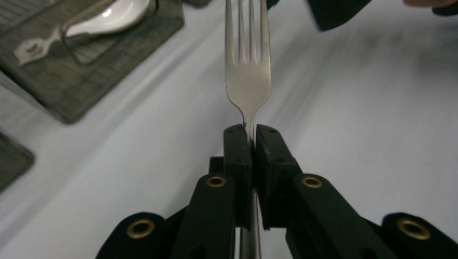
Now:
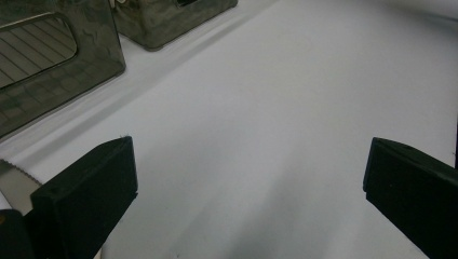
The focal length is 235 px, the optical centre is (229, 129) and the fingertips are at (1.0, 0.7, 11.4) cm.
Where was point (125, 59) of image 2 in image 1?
[33, 148]
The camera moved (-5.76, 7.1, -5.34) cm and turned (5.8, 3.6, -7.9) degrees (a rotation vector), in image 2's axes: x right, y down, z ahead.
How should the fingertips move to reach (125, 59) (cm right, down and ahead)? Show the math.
Match in image 1: (33, 148)
Lens distortion: small
Without the rotation = (33, 148) rotated by (-5.8, -3.6, 7.9) degrees = (2, 144)
Parallax in x = 2 - 125 = -123 px
Pixels from centre = 2 - 229 = -227 px
Depth = (focal length * move right - pixels from centre * move ahead) / parallax = (235 * (-5.76) - (-227) * (-5.34)) / (-123) = (-1353.6 - 1212.18) / (-123) = -2565.78 / (-123) = 20.9 cm
Right of the camera = (x - centre x) * depth / focal length = (125 - 229) * 20.9 / 235 = -9.2 cm
Down from the camera = (y - centre y) * depth / focal length = (59 - 129) * 20.9 / 235 = -6.2 cm
Offset = (right, down, depth) - fingertips = (-9.2, -6.2, 20.9) - (1.0, 0.7, 11.4) = (-10.2, -6.9, 9.5) cm
Would closing now pinch that exact spot? no
